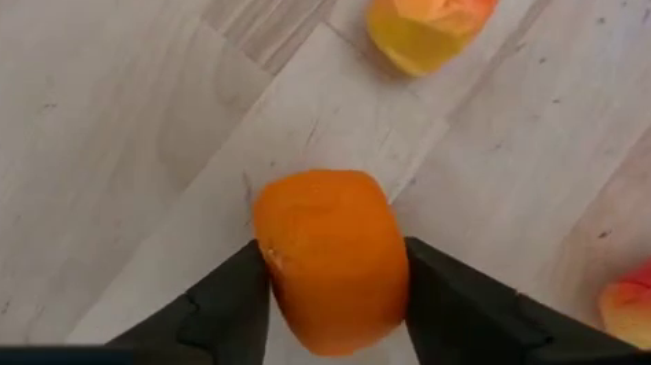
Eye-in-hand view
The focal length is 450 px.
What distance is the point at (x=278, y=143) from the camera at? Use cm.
approx. 12.3 centimetres

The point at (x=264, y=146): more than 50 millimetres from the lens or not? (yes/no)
yes

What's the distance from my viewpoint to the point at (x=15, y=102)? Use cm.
approx. 11.3 centimetres

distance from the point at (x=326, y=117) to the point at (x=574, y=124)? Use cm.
approx. 7.4 centimetres

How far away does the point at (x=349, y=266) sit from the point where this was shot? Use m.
approx. 0.088 metres

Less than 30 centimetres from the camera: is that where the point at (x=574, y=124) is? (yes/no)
yes

